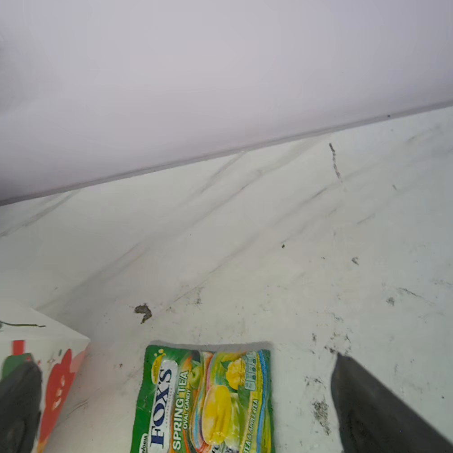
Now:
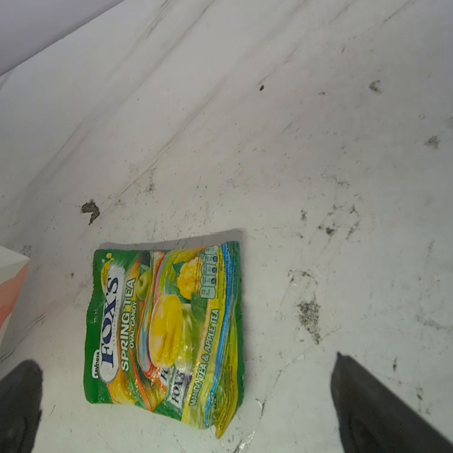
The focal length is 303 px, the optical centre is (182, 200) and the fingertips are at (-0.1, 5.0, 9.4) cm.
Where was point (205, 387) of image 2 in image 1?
out of view
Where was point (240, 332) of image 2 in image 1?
[271, 421]
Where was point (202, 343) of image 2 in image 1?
[246, 424]
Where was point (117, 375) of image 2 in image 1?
out of view
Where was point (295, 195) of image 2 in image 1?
[308, 322]
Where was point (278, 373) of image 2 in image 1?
out of view
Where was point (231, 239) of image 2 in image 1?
[264, 348]
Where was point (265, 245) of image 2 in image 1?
[287, 356]
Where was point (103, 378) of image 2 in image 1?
out of view
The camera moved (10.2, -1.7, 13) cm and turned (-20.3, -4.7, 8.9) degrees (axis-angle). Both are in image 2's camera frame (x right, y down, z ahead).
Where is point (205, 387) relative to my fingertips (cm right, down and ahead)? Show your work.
In image 1: out of view, so can't triangulate
Estimated depth ≈ 21.6 cm
Right of the camera ≈ 1.6 cm
Down from the camera ≈ 12.6 cm
From the fingertips = (right, down, depth) - fingertips = (1.6, 12.6, 21.6) - (-0.1, 5.0, 9.4) = (1.7, 7.6, 12.2) cm
Is that point where the fingertips would close? no
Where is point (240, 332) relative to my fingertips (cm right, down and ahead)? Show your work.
In image 1: (271, 421)
Lens distortion: small
With the camera's turn undone = (271, 421) rotated by (20.3, 4.7, -8.9) degrees = (304, 275)
Shift in x = 304 - 240 = 64 px
Pixels from centre = 304 - 182 = 122 px
Depth = (focal length * move right - pixels from centre * move ahead) / shift = (303 * 10.2 - 122 * 13) / 64 = (3090.6 - 1586) / 64 = 1504.6 / 64 = 23.5 cm
Right of the camera ≈ 4.5 cm
Down from the camera ≈ 9.5 cm
From the fingertips = (right, down, depth) - fingertips = (4.5, 9.5, 23.5) - (-0.1, 5.0, 9.4) = (4.6, 4.5, 14.1) cm
Is that point where the fingertips would close? no
